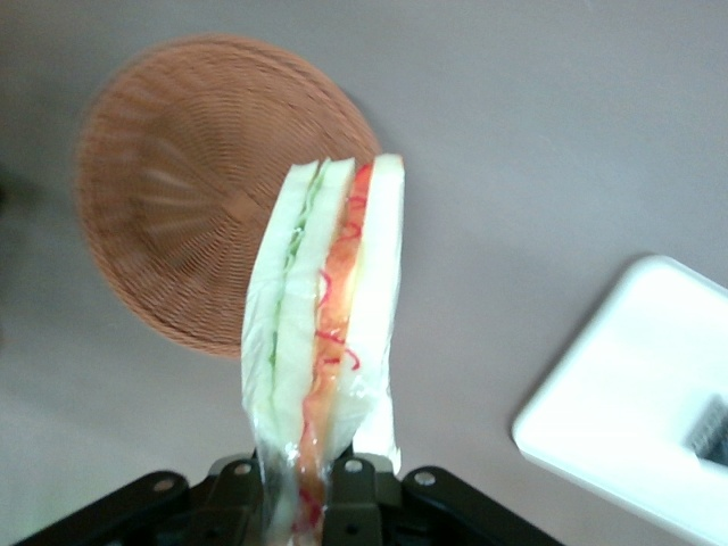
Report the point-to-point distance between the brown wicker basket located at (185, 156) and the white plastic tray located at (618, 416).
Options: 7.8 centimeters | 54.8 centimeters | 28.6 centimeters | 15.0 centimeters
54.8 centimeters
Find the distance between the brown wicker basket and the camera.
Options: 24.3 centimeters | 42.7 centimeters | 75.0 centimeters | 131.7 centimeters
42.7 centimeters
